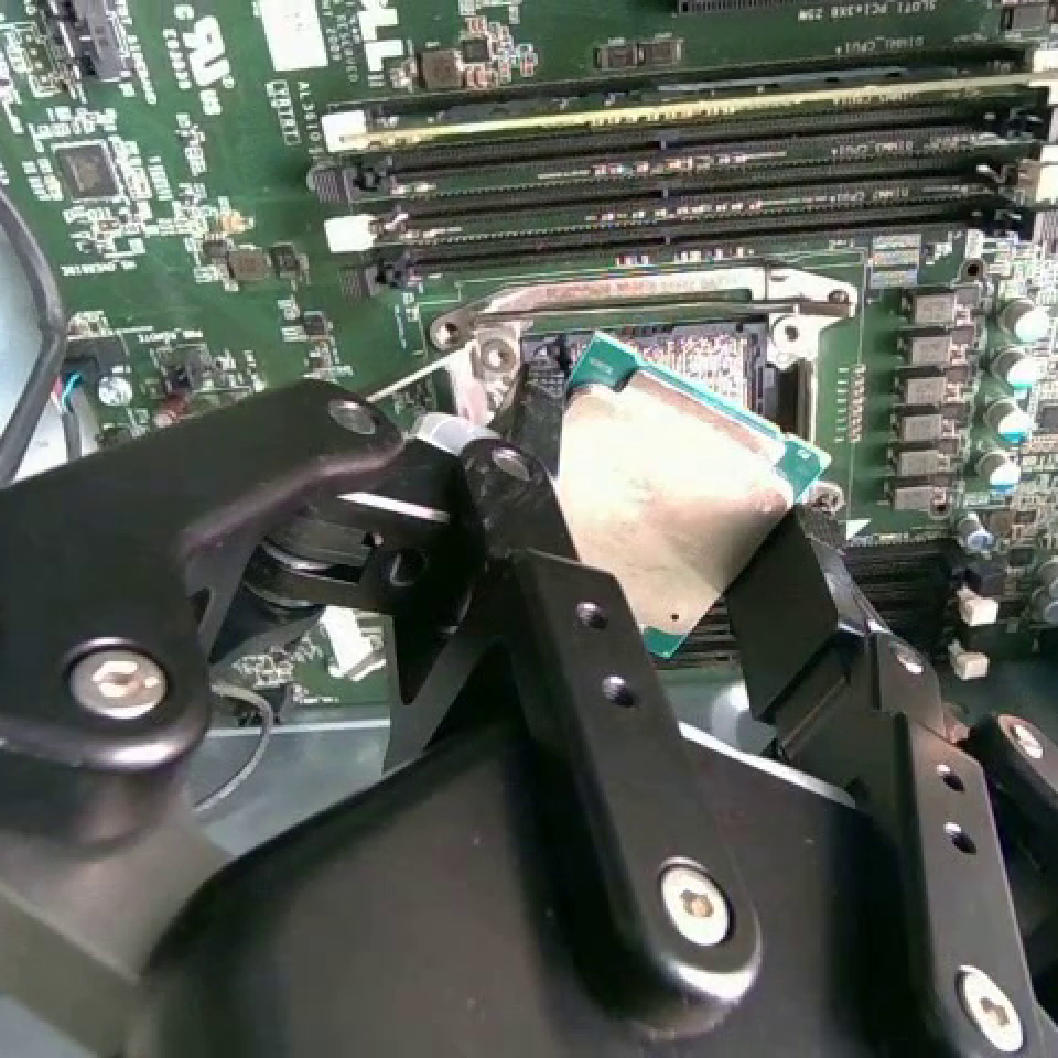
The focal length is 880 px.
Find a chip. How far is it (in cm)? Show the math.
Position in the image: (87, 166)
Edges: (57, 175), (114, 169)
Apparent size = sqrt((114 - 57)^2 + (175 - 169)^2) = 57 px
Real size: about 1.3 cm
Depth = focal length * real size / apparent size = 880 * 1.3 / 57 = 20.1 cm
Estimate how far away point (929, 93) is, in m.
0.182
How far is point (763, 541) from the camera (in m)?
0.149
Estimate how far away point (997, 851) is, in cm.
8.5
